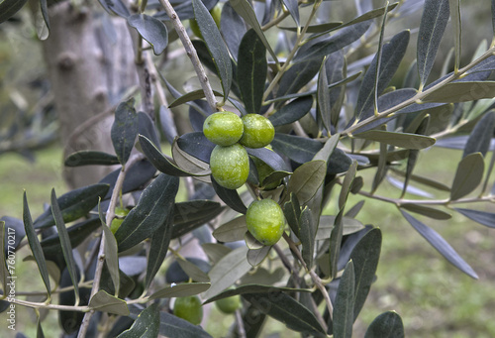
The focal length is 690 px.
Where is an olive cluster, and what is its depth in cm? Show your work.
Pixel: (240, 167)
Edges: (225, 111), (271, 244)
Span in pixels = sqrt((271 - 225)^2 + (244 - 111)^2) = 141 px
Real span ≈ 6.2 cm
Distance from the camera = focal length * real span / span in pixels = 690 * 6.2 / 141 = 30.3 cm
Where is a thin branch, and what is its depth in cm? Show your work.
Pixel: (313, 279)
Edges: (284, 233), (331, 318)
Span in pixels = sqrt((331 - 284)^2 + (318 - 233)^2) = 97 px
Real span ≈ 5.1 cm
Distance from the camera = focal length * real span / span in pixels = 690 * 5.1 / 97 = 36.3 cm
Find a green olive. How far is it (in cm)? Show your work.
Pixel: (265, 221)
Edges: (259, 200), (272, 244)
Span in pixels = sqrt((272 - 259)^2 + (244 - 200)^2) = 46 px
Real span ≈ 2.1 cm
Distance from the camera = focal length * real span / span in pixels = 690 * 2.1 / 46 = 31.5 cm
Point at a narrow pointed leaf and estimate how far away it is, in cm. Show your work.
Pixel: (65, 245)
Edges: (51, 189), (78, 301)
Span in pixels = sqrt((78 - 51)^2 + (301 - 189)^2) = 115 px
Real span ≈ 5.7 cm
Distance from the camera = focal length * real span / span in pixels = 690 * 5.7 / 115 = 34.2 cm
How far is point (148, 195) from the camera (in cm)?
34.1
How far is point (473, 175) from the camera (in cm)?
41.8
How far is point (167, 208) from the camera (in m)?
0.344
